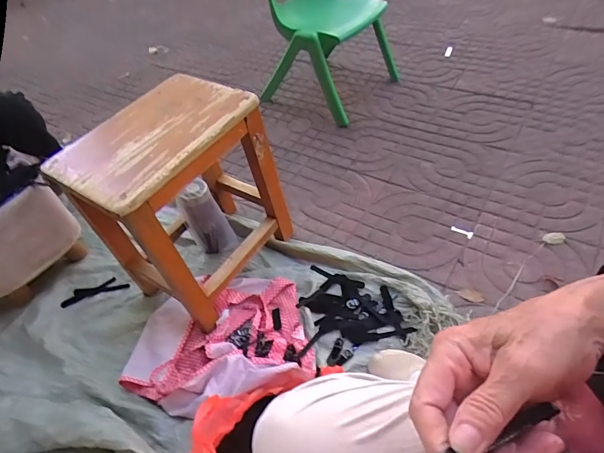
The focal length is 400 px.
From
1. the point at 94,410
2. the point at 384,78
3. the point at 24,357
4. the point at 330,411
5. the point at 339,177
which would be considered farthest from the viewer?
the point at 384,78

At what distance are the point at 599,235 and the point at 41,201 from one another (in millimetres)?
1194

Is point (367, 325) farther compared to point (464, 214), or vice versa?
point (464, 214)

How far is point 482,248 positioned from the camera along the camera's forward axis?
0.89m

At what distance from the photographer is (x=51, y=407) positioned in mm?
731

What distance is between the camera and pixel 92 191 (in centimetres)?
59.7

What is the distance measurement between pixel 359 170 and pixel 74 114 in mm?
1073

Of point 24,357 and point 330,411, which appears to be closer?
point 330,411

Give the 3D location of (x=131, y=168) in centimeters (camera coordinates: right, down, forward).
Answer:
(-26.4, -9.0, 62.0)

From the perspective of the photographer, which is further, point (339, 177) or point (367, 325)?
point (339, 177)

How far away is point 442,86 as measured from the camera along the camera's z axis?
1260 mm

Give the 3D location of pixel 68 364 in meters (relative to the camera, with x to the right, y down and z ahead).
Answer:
(-0.469, 0.276, 0.805)

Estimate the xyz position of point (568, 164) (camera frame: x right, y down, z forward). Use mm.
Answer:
(663, -154, 998)

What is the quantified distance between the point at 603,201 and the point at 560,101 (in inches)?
15.23

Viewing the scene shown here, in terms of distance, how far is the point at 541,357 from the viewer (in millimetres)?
222

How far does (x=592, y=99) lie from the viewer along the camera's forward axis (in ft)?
3.76

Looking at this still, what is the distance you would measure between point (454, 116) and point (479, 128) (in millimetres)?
81

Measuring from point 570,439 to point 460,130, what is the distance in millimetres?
979

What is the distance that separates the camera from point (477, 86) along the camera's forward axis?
126.7 centimetres

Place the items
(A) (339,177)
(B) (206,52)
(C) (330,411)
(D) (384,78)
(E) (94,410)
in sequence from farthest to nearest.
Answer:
(B) (206,52) → (D) (384,78) → (A) (339,177) → (E) (94,410) → (C) (330,411)

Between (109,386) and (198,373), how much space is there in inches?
7.78

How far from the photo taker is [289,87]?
4.414 feet

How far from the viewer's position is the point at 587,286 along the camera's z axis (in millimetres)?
263
